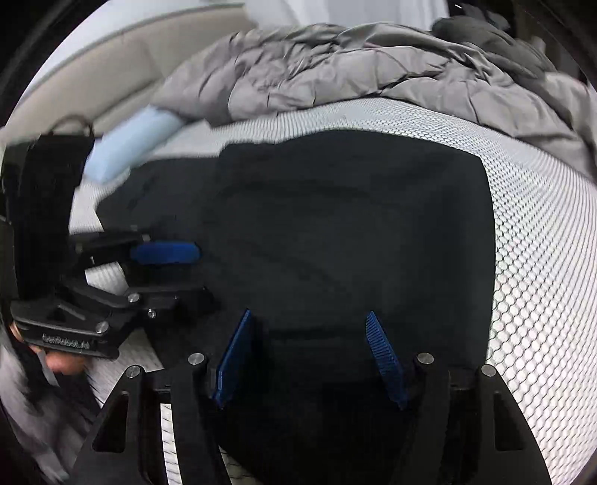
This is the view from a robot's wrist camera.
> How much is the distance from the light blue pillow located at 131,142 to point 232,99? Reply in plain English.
A straight line from the light blue pillow located at 131,142 to point 232,99 would be 0.40 m long.
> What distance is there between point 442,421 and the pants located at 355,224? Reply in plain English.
In the real scene, point 442,421 and the pants located at 355,224 are separated by 0.14 m, point to point.
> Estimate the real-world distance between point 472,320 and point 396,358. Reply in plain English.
Going straight from point 472,320 to point 396,358 covers 0.07 m.
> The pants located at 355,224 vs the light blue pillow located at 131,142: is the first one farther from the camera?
no
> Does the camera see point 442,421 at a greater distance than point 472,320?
no
